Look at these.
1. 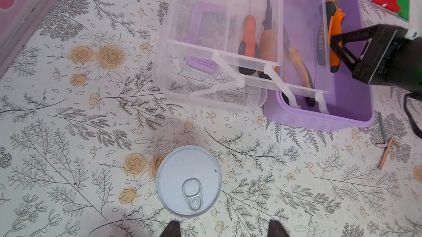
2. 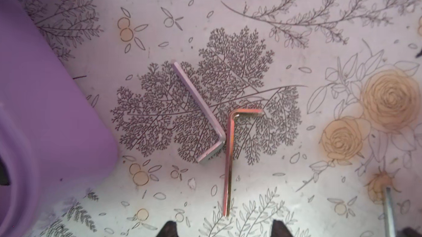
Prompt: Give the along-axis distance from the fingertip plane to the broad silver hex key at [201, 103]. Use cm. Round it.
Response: Approximately 7 centimetres.

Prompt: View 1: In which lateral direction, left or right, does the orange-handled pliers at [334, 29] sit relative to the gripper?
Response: Right.

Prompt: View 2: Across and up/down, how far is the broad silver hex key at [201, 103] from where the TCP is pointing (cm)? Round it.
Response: Left 2 centimetres, up 3 centimetres.

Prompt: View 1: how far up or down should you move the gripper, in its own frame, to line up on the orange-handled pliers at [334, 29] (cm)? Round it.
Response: Up 6 centimetres.

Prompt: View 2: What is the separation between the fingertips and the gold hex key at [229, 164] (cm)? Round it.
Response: Approximately 5 centimetres.

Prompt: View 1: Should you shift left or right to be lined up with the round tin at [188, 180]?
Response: Left.

